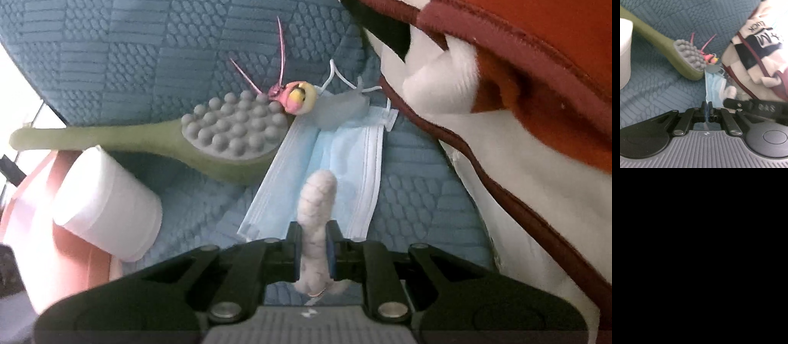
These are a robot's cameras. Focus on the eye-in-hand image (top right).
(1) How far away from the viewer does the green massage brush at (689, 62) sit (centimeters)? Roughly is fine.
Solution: 20 cm
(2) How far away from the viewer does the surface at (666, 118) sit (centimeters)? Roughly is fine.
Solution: 9 cm
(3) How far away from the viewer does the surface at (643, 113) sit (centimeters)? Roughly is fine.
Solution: 14 cm
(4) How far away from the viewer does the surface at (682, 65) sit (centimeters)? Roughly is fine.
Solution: 19 cm
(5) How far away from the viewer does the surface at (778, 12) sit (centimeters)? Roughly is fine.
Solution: 20 cm
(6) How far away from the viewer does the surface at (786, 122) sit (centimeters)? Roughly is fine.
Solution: 7 cm
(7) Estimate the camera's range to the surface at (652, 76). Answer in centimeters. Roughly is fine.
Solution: 19 cm
